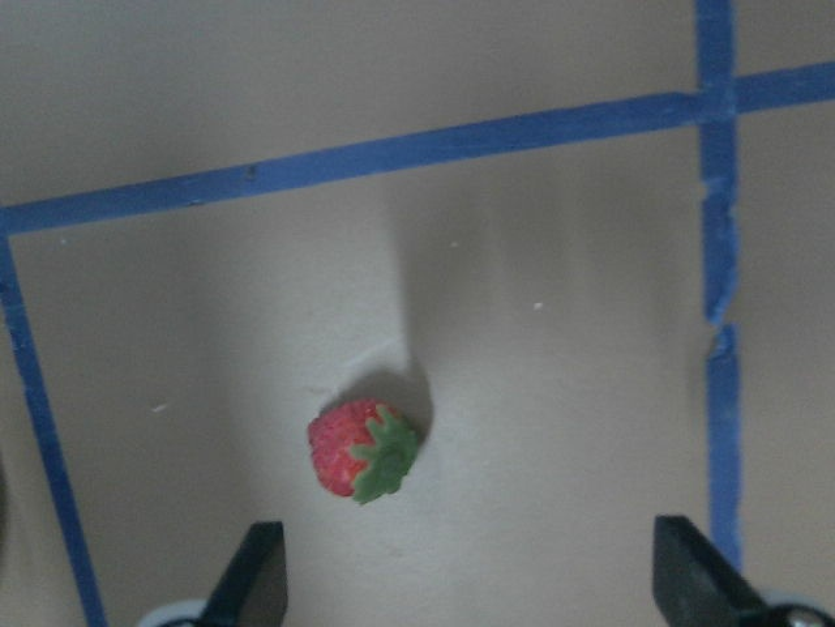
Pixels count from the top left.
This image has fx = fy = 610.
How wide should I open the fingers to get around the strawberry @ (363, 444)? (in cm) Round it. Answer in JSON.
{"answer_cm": 3}

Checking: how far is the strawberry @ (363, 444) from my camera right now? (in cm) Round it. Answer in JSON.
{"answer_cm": 18}

